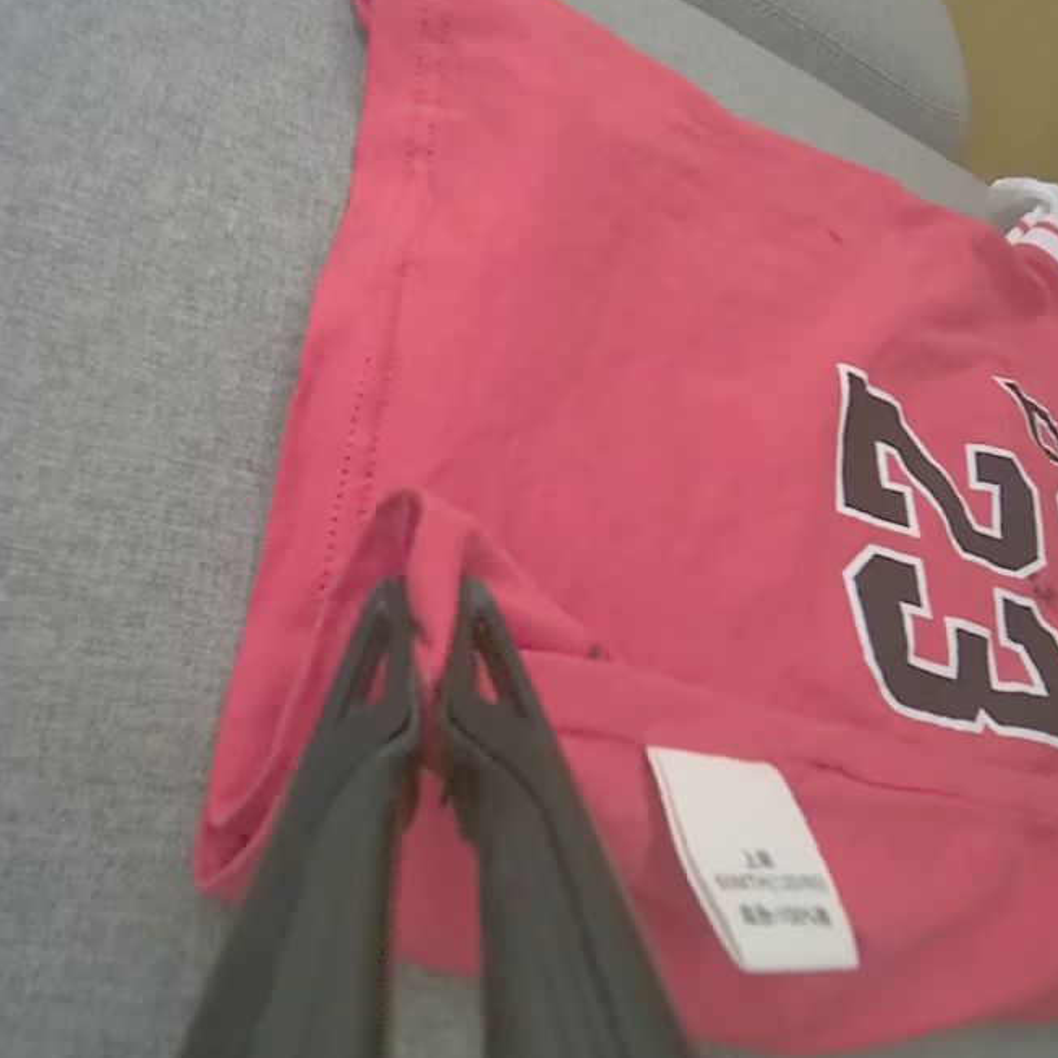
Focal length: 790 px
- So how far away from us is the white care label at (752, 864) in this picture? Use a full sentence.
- The z-distance from the camera to the white care label at (752, 864) is 11.0 cm.
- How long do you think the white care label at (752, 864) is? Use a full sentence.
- In real life, the white care label at (752, 864) is about 3.4 cm long.
